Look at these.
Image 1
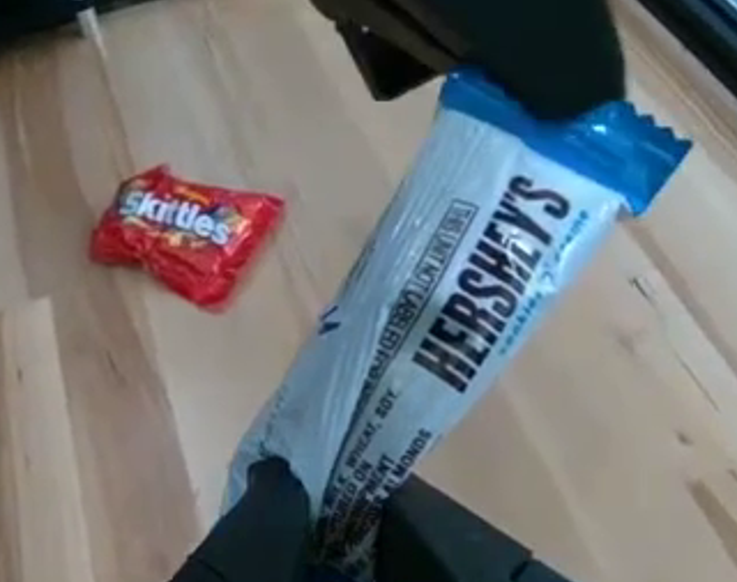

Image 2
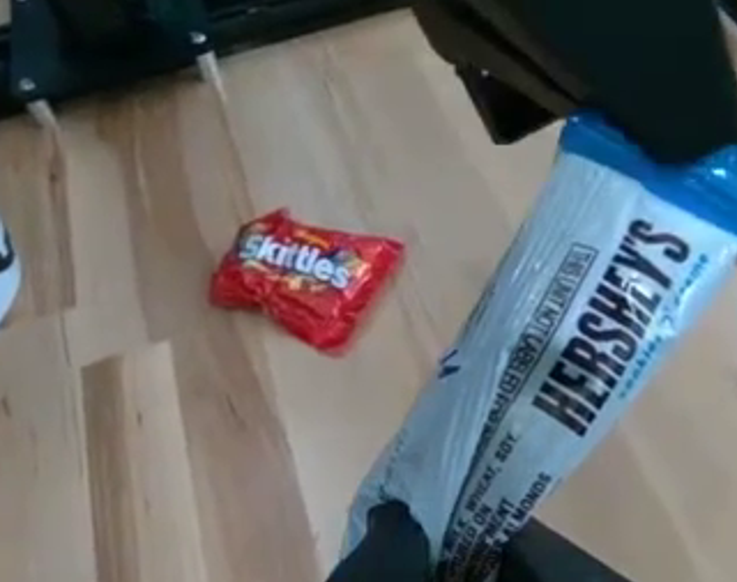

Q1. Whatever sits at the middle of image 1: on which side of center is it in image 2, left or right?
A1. right

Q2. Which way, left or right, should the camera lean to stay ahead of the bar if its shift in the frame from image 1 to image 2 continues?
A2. right

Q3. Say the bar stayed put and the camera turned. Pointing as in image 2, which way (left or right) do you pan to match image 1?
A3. right

